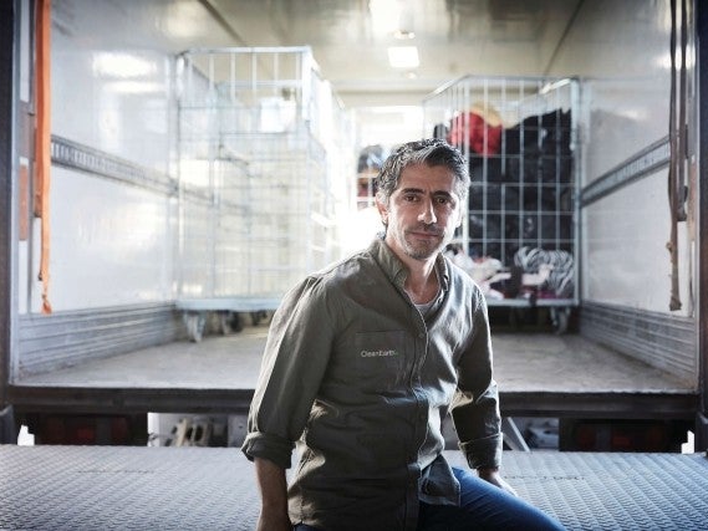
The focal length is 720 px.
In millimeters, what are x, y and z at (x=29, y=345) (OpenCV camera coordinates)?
(-1584, 388, 3486)

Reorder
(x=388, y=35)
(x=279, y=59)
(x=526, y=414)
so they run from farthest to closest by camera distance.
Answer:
(x=279, y=59)
(x=388, y=35)
(x=526, y=414)

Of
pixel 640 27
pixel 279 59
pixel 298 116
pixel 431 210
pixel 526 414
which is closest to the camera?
pixel 431 210

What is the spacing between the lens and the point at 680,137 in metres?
3.14

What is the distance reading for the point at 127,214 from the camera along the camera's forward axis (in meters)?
4.96

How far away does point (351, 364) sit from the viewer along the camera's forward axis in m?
1.85

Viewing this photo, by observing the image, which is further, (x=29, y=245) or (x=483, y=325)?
(x=29, y=245)

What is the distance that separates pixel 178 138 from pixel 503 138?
9.22 ft

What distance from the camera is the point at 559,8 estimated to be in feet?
21.7

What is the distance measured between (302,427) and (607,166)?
4385 millimetres

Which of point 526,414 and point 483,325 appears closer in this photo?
point 483,325

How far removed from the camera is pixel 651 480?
2.69m

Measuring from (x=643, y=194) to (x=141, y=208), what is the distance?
11.3 ft

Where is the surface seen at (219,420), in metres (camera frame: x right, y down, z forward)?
(-0.68, 0.78, 3.61)

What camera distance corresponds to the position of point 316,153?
20.1ft

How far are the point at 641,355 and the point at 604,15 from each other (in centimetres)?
300

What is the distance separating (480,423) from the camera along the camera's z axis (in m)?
2.20

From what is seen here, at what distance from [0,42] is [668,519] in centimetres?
327

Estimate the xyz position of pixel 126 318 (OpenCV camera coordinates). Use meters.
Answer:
(-1.54, 0.36, 4.85)

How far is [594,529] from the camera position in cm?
223

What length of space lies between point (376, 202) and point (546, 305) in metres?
4.49

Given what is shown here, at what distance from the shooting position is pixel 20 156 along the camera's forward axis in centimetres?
336

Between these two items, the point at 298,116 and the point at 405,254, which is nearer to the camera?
the point at 405,254
